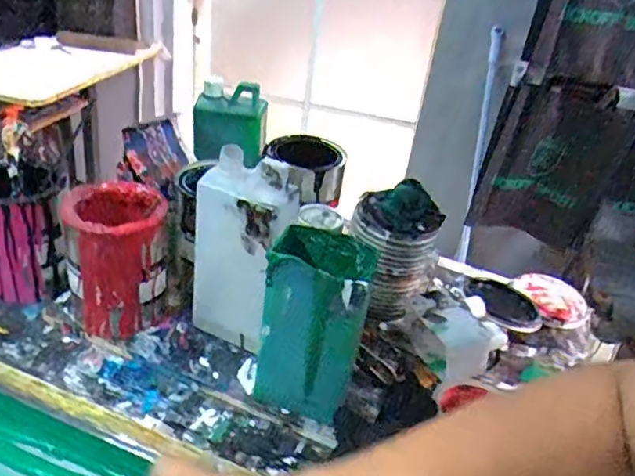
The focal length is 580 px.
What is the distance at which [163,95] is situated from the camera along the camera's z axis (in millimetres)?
2090

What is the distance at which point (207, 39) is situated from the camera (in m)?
2.14

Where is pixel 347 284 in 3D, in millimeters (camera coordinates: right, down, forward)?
(25, 39, 489)

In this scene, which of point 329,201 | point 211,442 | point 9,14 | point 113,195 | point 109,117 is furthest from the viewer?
point 109,117

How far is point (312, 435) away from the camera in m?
0.58

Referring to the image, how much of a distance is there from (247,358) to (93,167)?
1555mm

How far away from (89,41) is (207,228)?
1566mm

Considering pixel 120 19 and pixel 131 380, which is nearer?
pixel 131 380

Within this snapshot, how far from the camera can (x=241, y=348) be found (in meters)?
0.65

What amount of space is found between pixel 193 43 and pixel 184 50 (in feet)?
0.16

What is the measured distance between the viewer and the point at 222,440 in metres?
0.57

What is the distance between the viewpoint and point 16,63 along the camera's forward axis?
6.045ft

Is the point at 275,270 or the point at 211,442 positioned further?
the point at 211,442

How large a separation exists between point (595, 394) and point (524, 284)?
1.597 ft

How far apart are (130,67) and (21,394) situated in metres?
1.64

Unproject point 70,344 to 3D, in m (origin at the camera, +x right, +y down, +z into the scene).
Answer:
(-0.280, 0.120, 0.645)

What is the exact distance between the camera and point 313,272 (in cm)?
50.2

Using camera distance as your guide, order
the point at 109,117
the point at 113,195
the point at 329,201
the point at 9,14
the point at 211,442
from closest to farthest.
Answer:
1. the point at 211,442
2. the point at 113,195
3. the point at 329,201
4. the point at 9,14
5. the point at 109,117

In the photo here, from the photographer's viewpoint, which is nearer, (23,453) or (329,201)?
(23,453)

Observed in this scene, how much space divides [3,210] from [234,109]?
0.31 meters

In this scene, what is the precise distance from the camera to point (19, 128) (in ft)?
2.25

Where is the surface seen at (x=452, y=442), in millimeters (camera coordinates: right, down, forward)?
(80, 121, 348)

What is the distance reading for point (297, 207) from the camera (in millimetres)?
585
